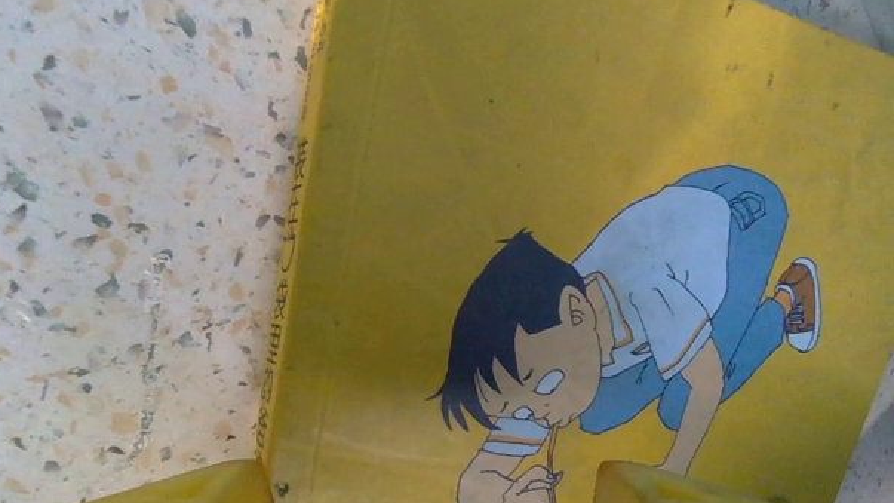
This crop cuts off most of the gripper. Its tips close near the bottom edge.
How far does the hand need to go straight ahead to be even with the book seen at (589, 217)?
2.9 centimetres
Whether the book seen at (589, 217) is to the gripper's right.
yes
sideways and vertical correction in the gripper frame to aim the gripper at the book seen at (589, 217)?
right: 2.8 centimetres, up: 3.6 centimetres
